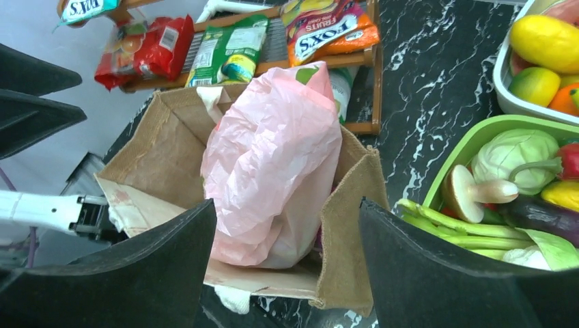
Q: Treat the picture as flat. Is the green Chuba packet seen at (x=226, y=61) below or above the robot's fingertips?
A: The green Chuba packet seen at (x=226, y=61) appears above the robot's fingertips in the picture.
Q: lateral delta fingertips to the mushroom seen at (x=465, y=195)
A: Probably 22.8 cm right.
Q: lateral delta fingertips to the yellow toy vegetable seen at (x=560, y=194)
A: Probably 33.1 cm right.
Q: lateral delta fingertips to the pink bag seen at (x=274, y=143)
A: Probably 0.9 cm left.
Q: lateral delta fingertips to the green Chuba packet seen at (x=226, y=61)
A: Probably 9.6 cm left.
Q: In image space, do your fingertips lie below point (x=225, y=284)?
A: No.
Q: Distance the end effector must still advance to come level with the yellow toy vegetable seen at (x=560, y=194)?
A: The yellow toy vegetable seen at (x=560, y=194) is 11.7 cm ahead.
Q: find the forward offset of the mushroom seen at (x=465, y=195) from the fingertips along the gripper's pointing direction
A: 13.0 cm or so.
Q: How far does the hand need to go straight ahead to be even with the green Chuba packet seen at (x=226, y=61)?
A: Looks like 35.4 cm.
